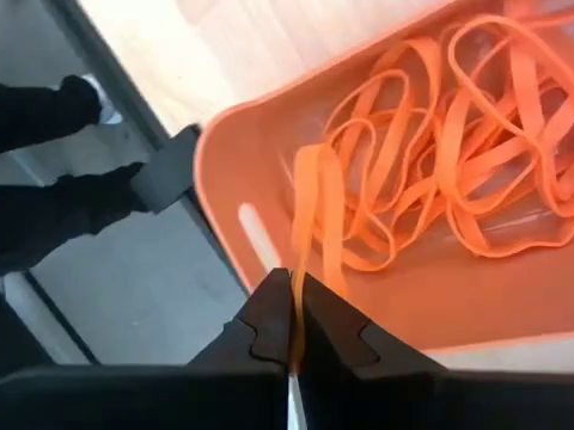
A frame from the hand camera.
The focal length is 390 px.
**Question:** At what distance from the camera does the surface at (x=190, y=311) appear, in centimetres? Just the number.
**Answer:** 143.0

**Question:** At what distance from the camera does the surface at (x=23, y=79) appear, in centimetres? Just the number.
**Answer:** 121.0

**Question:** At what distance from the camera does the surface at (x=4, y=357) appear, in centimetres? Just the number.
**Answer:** 159.3

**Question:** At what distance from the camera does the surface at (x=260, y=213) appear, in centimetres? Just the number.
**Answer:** 16.3

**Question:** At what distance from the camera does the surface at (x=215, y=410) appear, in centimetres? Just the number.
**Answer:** 3.5

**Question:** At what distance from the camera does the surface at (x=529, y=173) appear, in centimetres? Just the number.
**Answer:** 14.6

